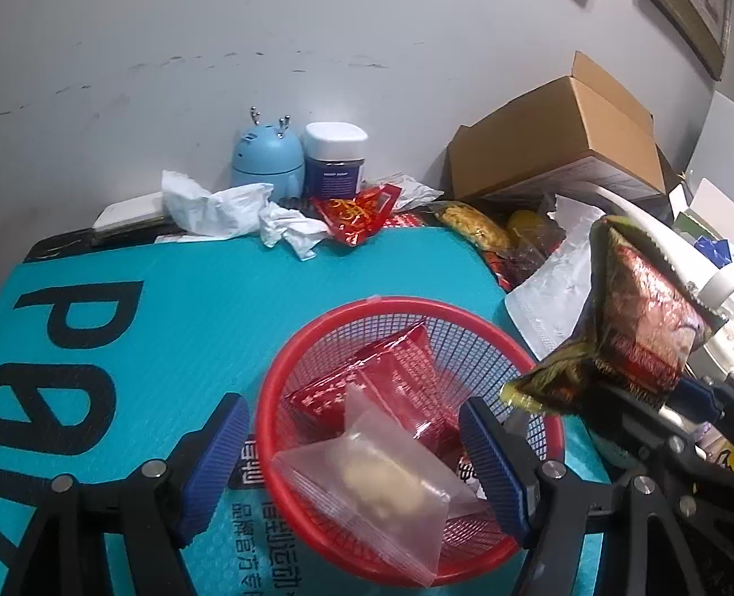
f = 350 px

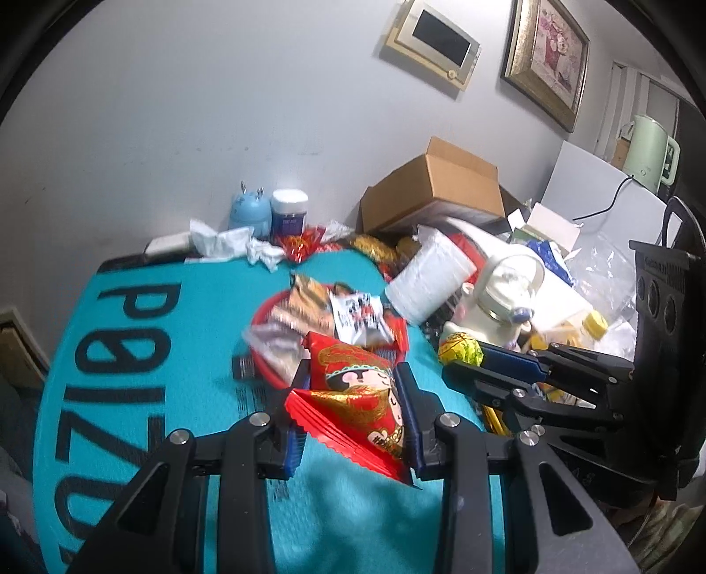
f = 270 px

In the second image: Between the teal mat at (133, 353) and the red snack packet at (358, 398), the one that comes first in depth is the red snack packet.
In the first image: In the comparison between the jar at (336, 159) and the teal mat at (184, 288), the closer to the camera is the teal mat.
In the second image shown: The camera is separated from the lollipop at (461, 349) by fifteen centimetres.
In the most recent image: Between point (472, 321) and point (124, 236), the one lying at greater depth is point (124, 236).
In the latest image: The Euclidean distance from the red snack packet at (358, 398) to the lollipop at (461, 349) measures nine centimetres.
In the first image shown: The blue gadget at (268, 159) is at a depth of thirty-three centimetres.
